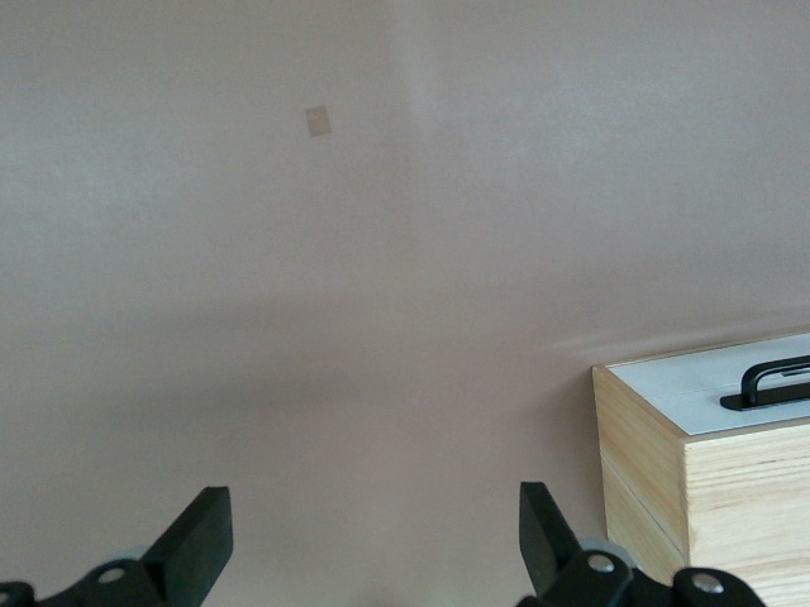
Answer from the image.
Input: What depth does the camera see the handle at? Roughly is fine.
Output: 429mm
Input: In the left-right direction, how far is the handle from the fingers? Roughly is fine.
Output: 311mm right
